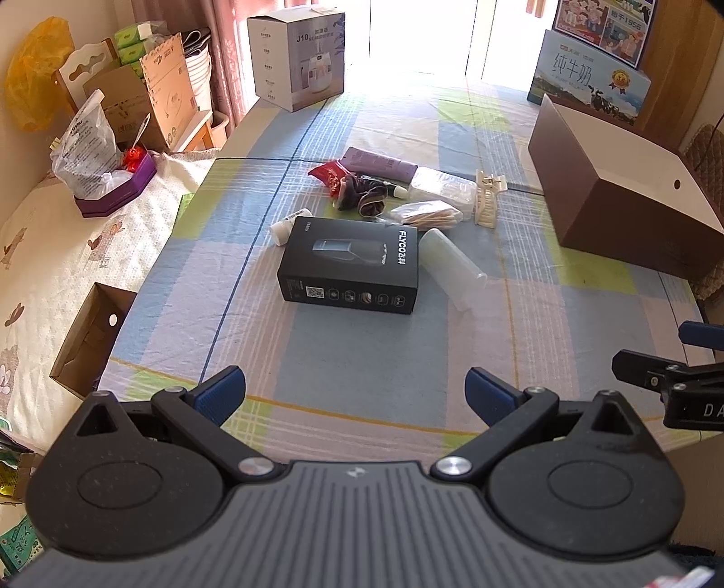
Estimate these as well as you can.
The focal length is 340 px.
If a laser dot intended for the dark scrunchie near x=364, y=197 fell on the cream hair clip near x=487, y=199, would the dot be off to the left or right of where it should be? Right.
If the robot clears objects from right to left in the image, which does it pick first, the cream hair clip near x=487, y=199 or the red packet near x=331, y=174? The cream hair clip.
